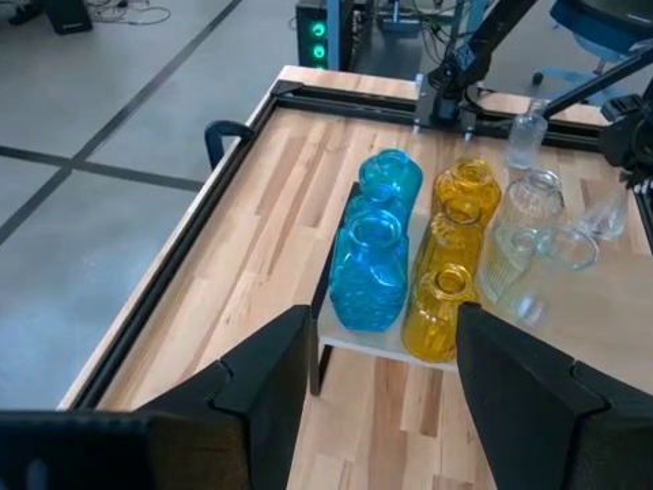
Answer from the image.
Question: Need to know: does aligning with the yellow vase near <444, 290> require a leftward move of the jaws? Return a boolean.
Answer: false

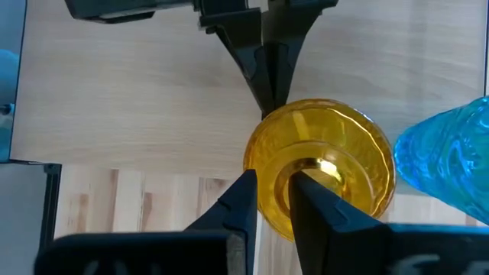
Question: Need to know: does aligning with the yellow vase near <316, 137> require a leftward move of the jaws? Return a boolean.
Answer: false

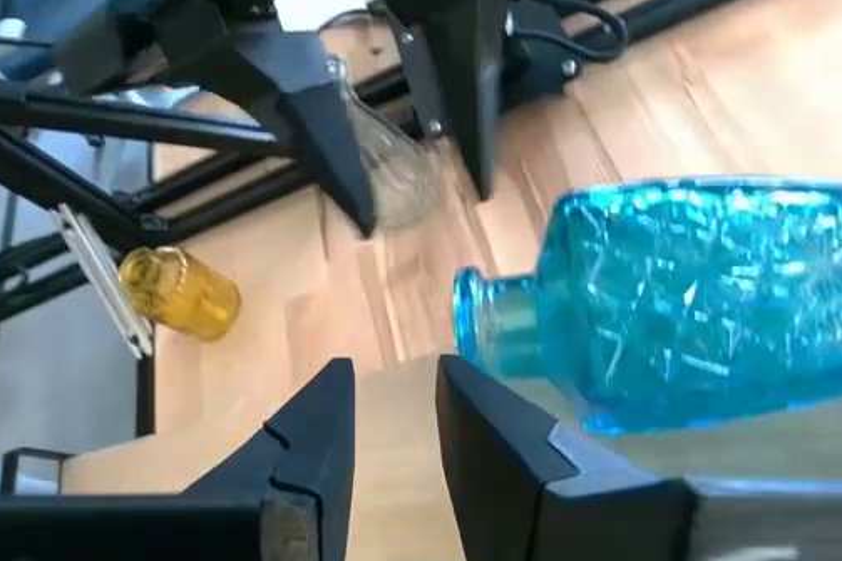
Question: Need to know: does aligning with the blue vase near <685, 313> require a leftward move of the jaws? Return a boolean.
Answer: false

